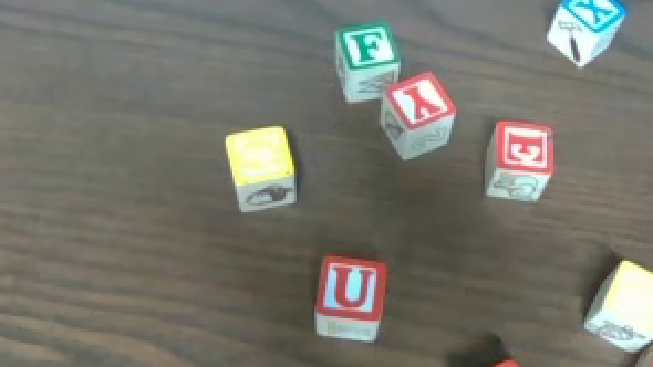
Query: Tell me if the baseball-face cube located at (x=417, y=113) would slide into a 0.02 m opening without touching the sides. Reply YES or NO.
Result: NO
